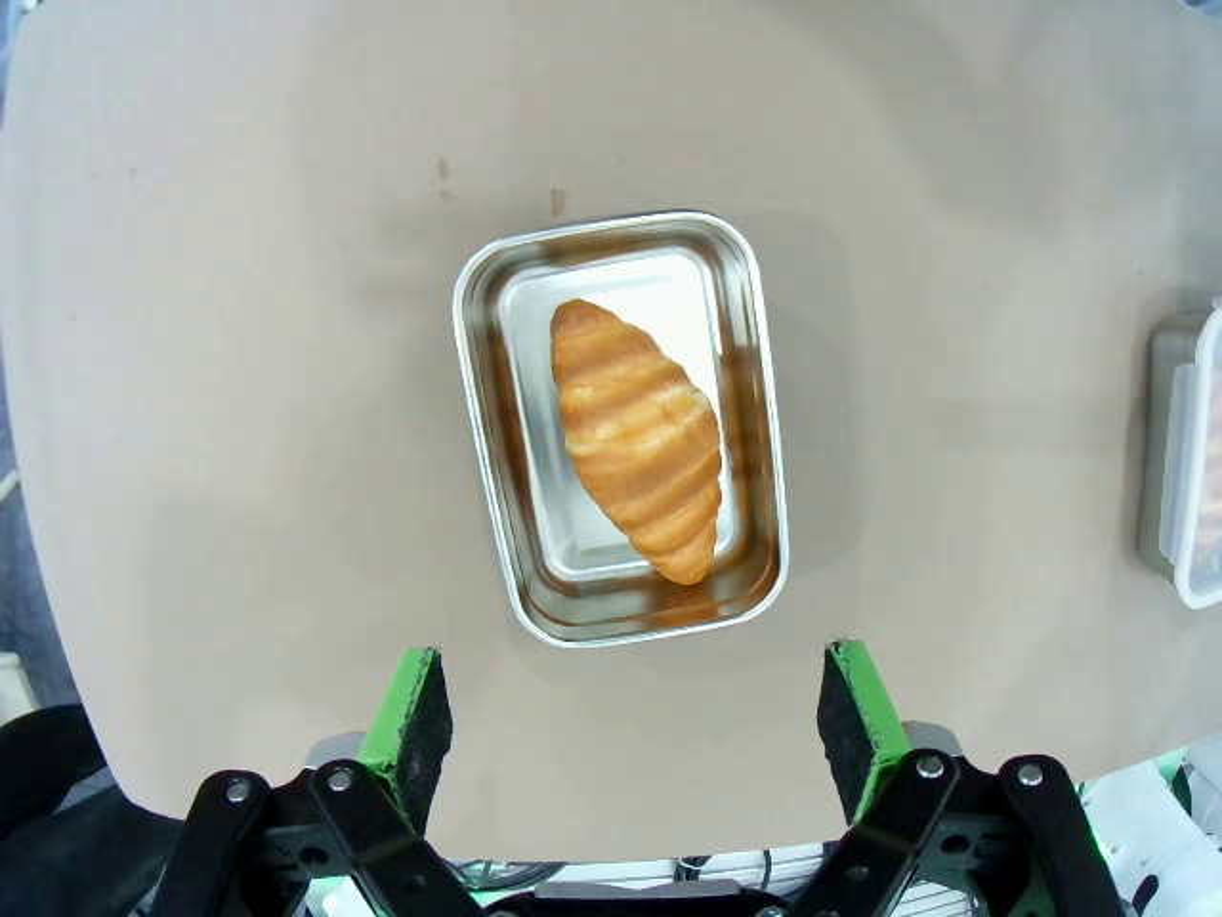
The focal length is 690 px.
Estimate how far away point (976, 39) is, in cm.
28.8
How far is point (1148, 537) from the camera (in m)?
0.342
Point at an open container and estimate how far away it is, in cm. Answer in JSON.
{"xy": [541, 507], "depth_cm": 35.0}
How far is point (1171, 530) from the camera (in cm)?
31.4
